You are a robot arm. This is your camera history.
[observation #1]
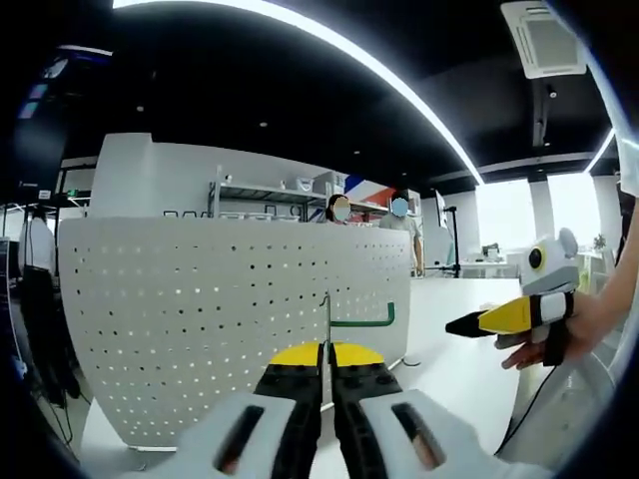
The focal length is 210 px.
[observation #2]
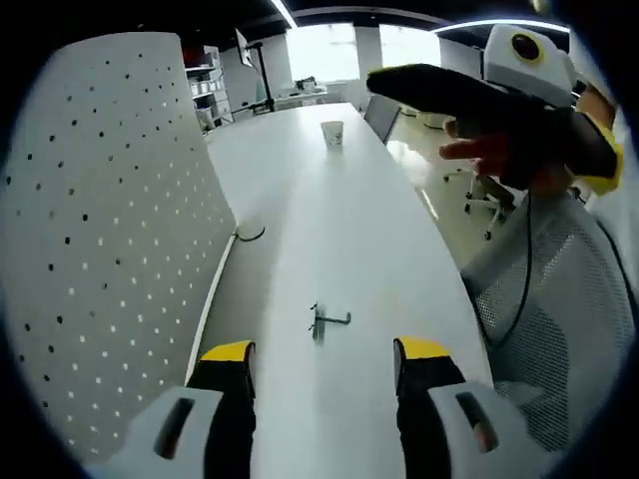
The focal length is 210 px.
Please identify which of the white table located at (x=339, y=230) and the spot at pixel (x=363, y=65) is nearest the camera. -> white table located at (x=339, y=230)
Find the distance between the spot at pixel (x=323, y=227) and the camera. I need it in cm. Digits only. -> 35.3
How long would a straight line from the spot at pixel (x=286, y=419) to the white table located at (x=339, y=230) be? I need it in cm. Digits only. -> 28.1
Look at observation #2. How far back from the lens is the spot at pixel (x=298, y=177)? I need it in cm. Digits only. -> 49.7
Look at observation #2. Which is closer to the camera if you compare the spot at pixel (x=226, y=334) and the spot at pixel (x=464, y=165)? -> spot at pixel (x=226, y=334)
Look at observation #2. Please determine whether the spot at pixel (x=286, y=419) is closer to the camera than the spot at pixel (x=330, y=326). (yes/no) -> yes
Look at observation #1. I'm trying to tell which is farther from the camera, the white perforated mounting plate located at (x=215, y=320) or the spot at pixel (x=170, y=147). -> spot at pixel (x=170, y=147)
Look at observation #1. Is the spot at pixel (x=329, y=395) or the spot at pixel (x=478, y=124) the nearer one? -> spot at pixel (x=329, y=395)
